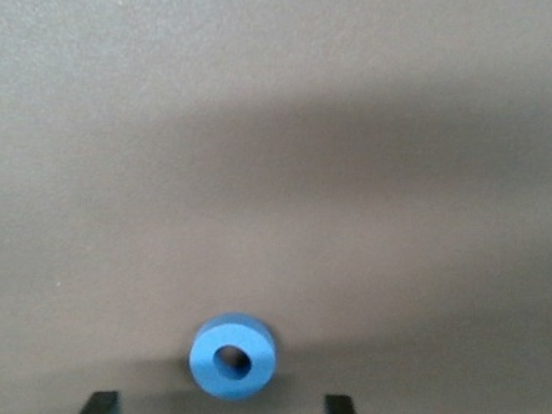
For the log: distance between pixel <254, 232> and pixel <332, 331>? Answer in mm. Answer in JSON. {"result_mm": 39}
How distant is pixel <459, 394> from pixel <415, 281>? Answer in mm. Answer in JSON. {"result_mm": 40}
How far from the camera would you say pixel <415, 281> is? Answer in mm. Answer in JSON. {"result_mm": 170}
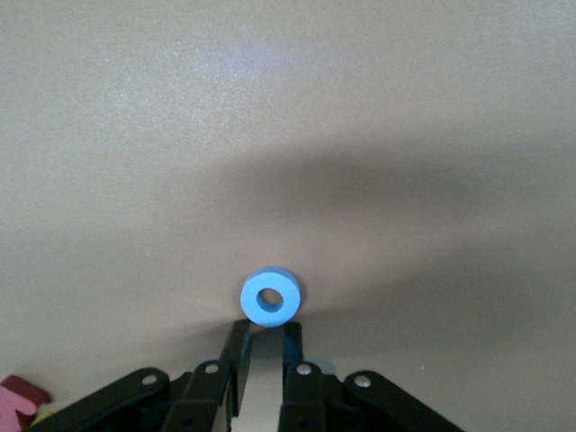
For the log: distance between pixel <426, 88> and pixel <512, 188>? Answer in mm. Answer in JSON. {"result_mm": 55}
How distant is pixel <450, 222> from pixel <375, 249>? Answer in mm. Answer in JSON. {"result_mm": 33}
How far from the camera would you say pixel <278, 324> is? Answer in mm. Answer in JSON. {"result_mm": 151}
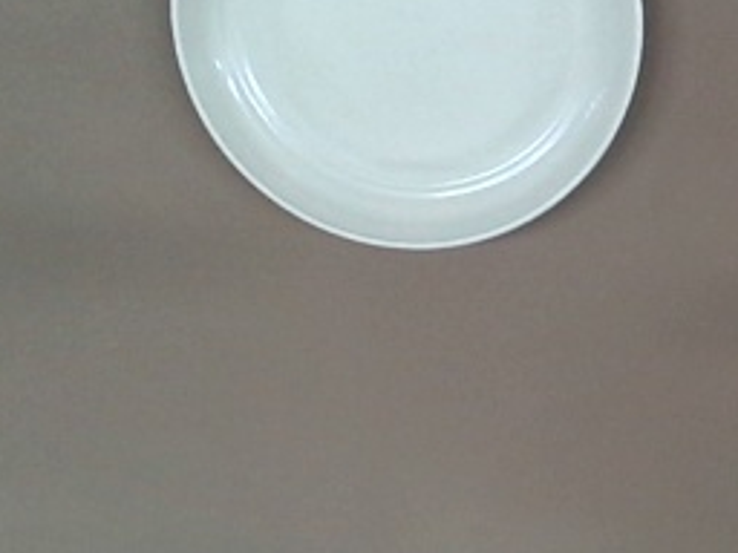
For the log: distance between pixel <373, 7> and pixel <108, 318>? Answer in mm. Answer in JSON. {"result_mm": 209}
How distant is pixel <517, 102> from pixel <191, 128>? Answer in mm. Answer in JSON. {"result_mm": 152}
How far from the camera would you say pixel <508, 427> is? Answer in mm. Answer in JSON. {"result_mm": 563}
